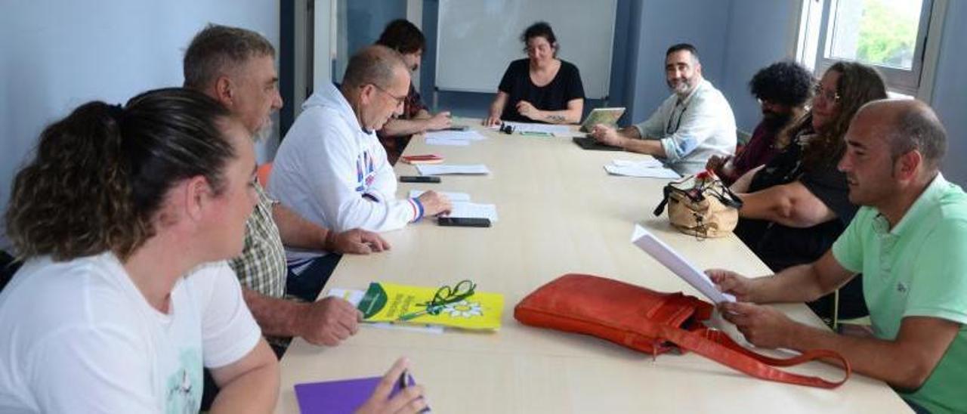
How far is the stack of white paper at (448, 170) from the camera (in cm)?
326.6
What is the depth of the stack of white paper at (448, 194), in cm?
278.3
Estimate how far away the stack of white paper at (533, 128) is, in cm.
471.1
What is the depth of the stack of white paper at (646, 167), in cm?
349.2
